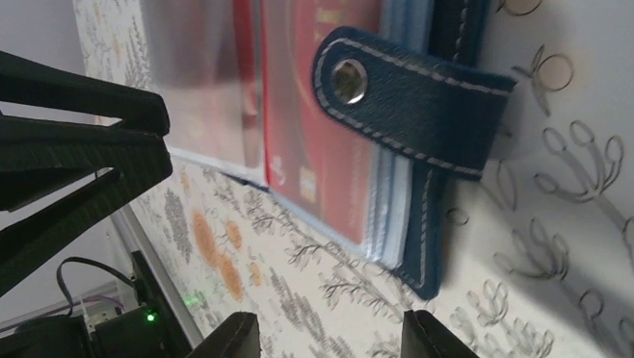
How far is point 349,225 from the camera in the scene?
0.123m

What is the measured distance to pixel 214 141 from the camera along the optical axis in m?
0.177

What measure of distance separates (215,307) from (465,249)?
0.243 m

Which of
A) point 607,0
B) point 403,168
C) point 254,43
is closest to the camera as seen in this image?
point 607,0

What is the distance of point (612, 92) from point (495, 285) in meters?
0.052

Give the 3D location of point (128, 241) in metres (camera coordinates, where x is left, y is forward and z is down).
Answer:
(0.246, 0.543, 0.081)

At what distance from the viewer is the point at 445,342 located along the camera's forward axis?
2.86 inches

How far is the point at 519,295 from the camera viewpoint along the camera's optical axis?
0.315ft

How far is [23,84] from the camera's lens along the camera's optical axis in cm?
13.4

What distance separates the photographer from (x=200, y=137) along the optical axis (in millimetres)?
181

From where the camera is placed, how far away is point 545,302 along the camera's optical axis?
3.57 inches

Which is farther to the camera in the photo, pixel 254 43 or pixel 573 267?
pixel 254 43

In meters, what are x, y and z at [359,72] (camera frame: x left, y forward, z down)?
(-0.009, 0.089, -0.023)

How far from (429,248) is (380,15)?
2.30 inches

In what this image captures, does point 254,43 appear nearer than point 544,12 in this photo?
No

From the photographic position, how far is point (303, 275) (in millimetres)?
182

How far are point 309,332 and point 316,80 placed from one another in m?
0.130

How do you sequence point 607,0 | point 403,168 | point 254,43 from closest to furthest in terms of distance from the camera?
point 607,0, point 403,168, point 254,43

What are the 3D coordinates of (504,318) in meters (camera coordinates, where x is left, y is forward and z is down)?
(-0.047, 0.101, 0.035)

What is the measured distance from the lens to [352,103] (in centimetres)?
9.3

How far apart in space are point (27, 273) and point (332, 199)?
9.9cm

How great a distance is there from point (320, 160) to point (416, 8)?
0.053m
